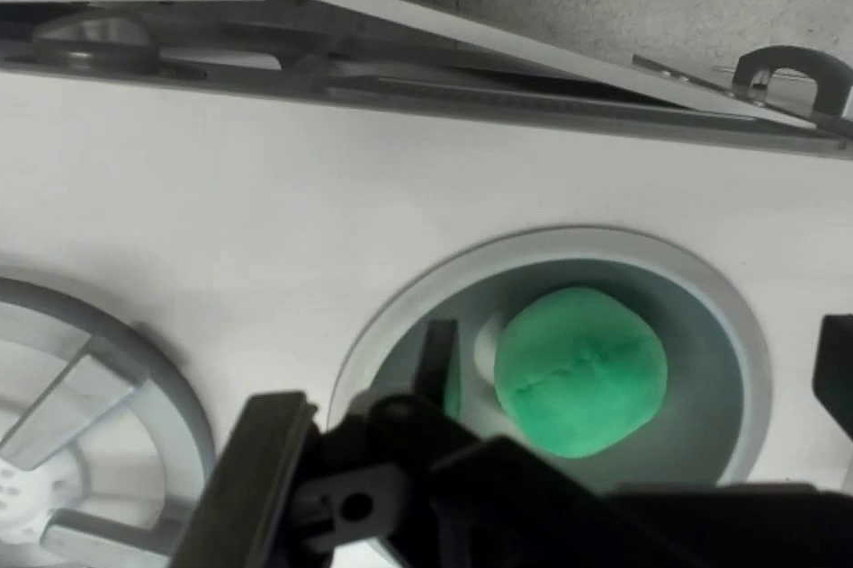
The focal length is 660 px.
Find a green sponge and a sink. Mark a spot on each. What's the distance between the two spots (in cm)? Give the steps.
Green sponge: pixel (580, 372), depth: about 20.9 cm
Sink: pixel (578, 244), depth: about 20.8 cm
Difference across the image: about 4.1 cm
Depth difference = 20.9 - 20.8 = 0.1 cm
Straight-line distance = sqrt(difference across the image^2 + depth difference^2) = sqrt(4.1^2 + 0.1^2) = 4.1 cm
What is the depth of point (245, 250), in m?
0.198
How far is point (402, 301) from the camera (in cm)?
20.9
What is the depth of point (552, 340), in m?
0.210
